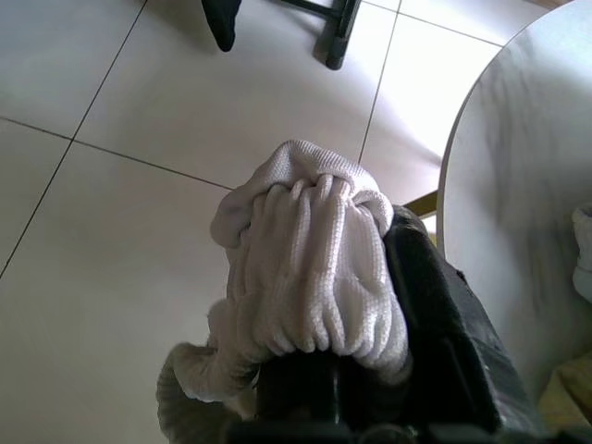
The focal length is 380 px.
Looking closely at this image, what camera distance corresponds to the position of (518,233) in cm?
31.5

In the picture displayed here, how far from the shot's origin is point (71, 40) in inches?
33.48

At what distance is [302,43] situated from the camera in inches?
36.57

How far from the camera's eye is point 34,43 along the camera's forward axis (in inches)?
33.04

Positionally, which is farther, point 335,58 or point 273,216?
point 335,58

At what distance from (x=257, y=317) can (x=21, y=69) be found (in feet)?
3.38

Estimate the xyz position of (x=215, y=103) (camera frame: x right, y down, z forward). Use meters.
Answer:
(-0.187, -0.261, 0.847)

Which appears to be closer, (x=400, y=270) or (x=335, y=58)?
(x=400, y=270)

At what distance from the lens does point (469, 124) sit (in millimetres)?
342

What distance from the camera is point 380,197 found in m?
0.07

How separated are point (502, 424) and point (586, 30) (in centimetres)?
44.5

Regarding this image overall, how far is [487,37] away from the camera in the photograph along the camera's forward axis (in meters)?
1.04

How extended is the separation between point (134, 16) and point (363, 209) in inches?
40.57

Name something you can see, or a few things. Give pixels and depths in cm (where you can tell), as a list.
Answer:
- bunched white knitted cloth [309, 268]
- white desk [519, 148]: 33.9 cm

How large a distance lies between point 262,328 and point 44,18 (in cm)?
109.4

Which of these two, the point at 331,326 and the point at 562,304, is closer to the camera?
the point at 331,326

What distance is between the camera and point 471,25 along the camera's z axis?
104.5 centimetres

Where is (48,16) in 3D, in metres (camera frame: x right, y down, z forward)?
(-0.581, -0.469, 0.860)
